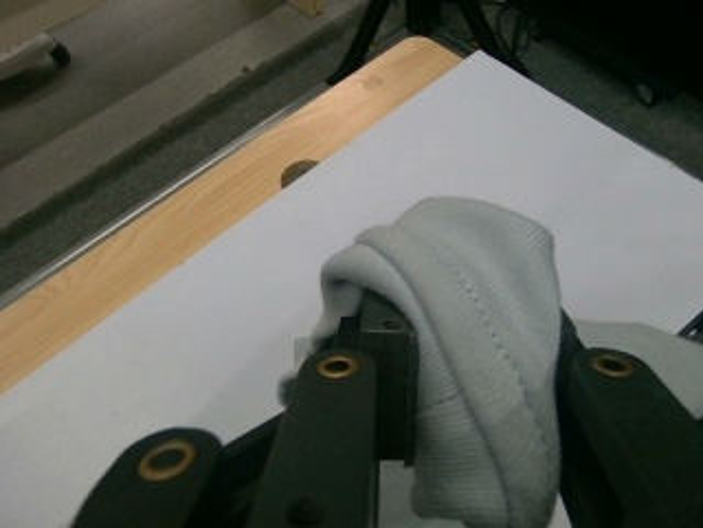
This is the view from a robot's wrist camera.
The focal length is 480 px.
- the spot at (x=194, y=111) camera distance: 145.9 cm
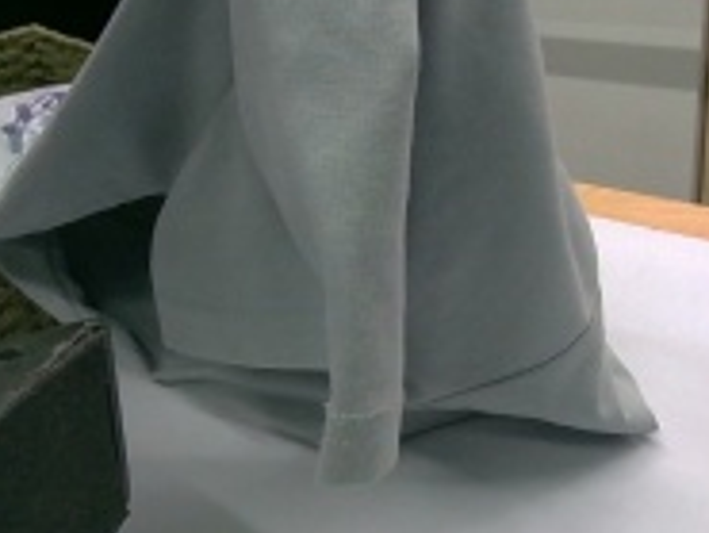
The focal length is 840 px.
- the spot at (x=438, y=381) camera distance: 28.5 cm
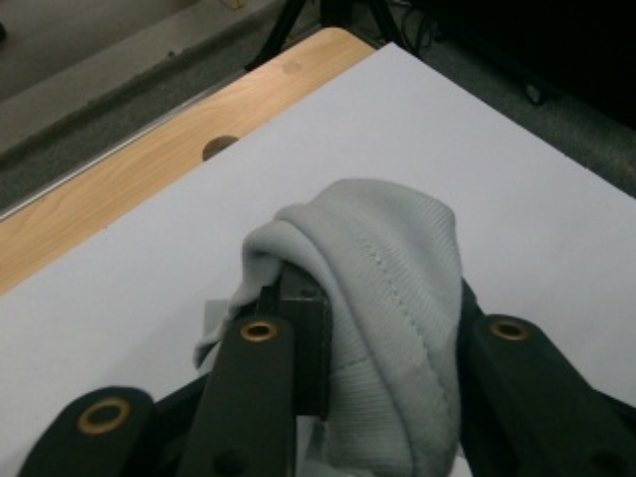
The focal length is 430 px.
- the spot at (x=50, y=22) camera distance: 150.6 cm
